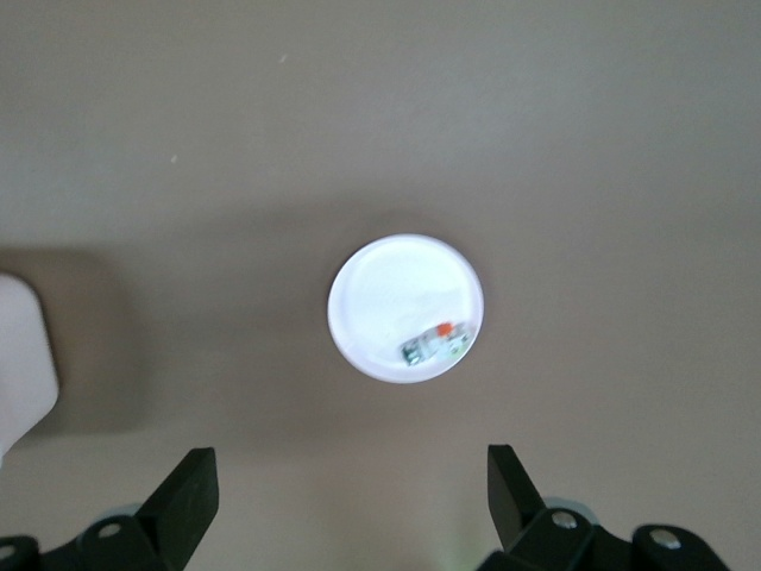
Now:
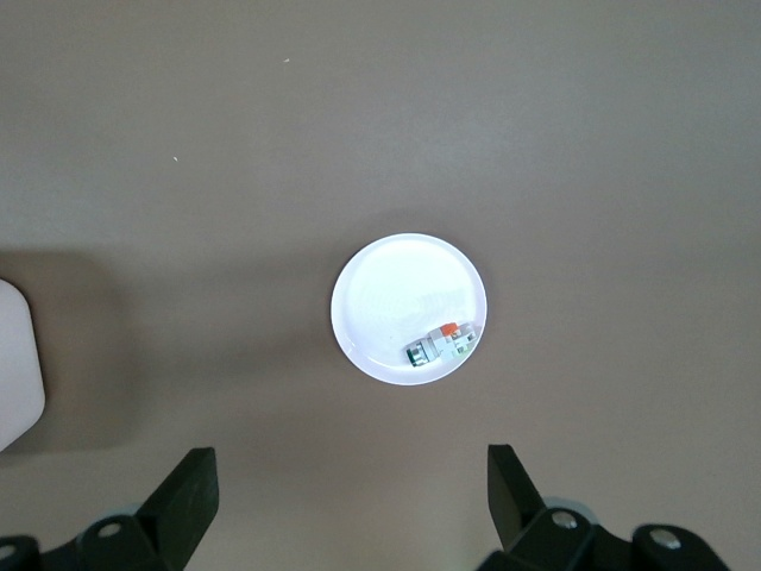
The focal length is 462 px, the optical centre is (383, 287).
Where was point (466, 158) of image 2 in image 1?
[465, 159]
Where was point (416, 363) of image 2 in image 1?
[412, 362]
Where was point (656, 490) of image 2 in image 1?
[648, 486]
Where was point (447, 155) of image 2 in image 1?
[446, 155]
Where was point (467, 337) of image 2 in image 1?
[462, 337]
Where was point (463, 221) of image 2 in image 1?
[461, 222]
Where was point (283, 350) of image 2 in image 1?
[283, 345]
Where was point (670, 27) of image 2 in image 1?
[684, 20]
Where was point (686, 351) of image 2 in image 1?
[684, 353]
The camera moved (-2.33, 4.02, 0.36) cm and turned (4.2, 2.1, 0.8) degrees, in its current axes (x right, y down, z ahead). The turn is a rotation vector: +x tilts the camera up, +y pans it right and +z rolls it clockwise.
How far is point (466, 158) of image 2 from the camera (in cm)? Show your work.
In image 1: (465, 159)
Lens distortion: small
Corrected for the turn = (465, 159) rotated by (-4.2, -2.1, -0.8) degrees = (445, 194)
Parallax in y = 194 - 158 = 36 px
Pixels from centre = 194 - 287 = -93 px
Depth = (focal length * move down - pixels from centre * move ahead) / parallax = (462 * 4.02 - (-93) * 0.36) / 36 = (1857.24 - (-33.48)) / 36 = 1890.72 / 36 = 52.5 cm
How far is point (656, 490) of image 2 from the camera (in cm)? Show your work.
In image 1: (648, 486)
Lens distortion: small
Corrected for the turn = (648, 486) rotated by (-4.2, -2.1, -0.8) degrees = (638, 519)
Parallax in y = 519 - 490 = 29 px
Pixels from centre = 519 - 287 = 232 px
Depth = (focal length * move down - pixels from centre * move ahead) / parallax = (462 * 4.02 - 232 * 0.36) / 29 = (1857.24 - 83.52) / 29 = 1773.72 / 29 = 61.2 cm
